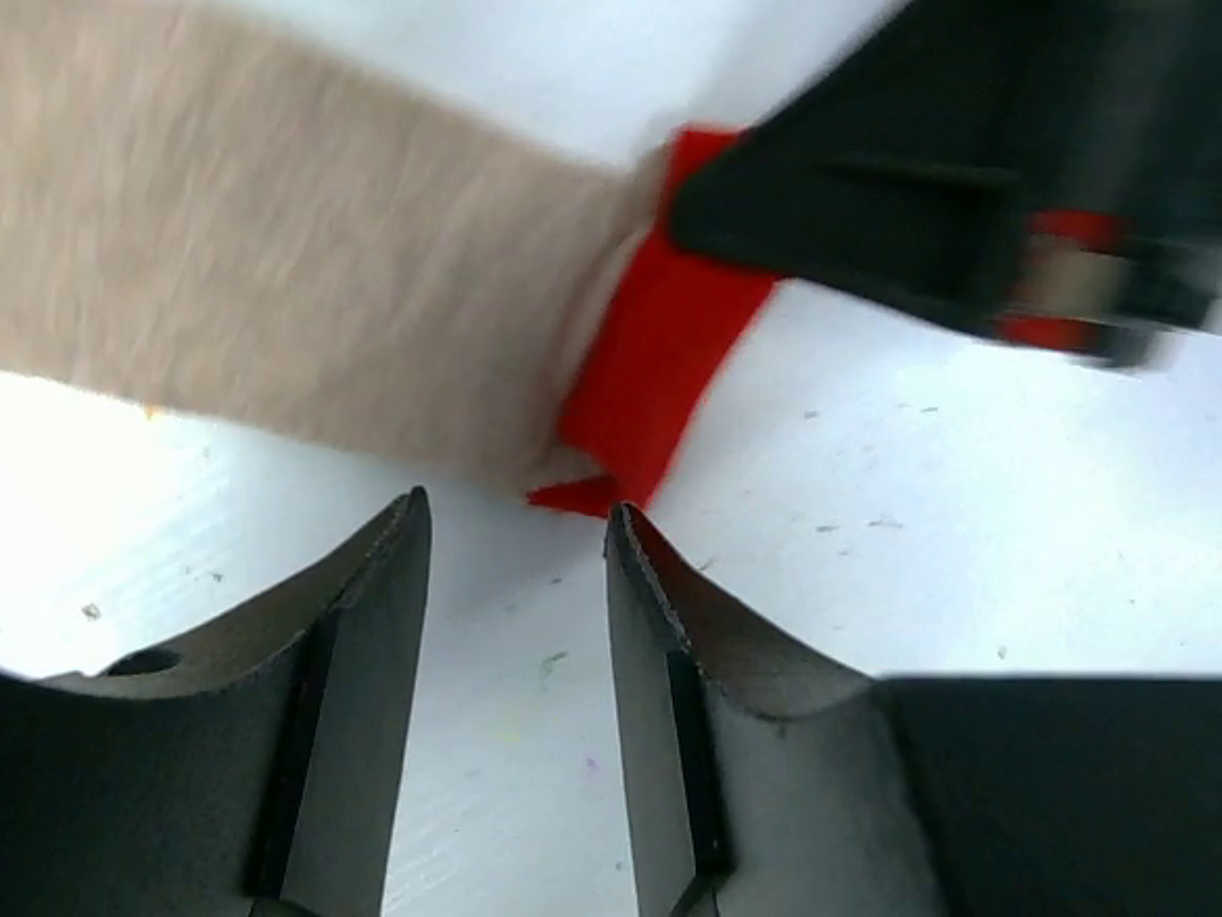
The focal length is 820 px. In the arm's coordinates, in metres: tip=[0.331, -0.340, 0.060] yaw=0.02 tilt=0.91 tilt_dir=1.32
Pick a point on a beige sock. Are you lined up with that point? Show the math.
Beige sock: pixel (161, 205)
Going straight down, the gripper lands at: (464, 493)
Gap right in the picture ≈ -0.065 m
Gap up in the picture ≈ 0.061 m
Picture right, in the arm's axes = (cos(yaw), sin(yaw)) = (cos(0.02), sin(0.02)) = (1.000, 0.020)
Picture up, in the arm's axes = (-sin(yaw), cos(yaw)) = (-0.020, 1.000)
Move = gap right × picture right + gap up × picture up = -0.065 × (1.000, 0.020) + 0.061 × (-0.020, 1.000) = (-0.066, 0.060) m
New position = tip + move = (0.331, -0.340) + (-0.066, 0.060) = (0.265, -0.280) m
Length of the move = √((-0.066)² + 0.060²) = 0.089 m
Lined up (within 0.02 m)? 0.089 ≥ 0.02, so no
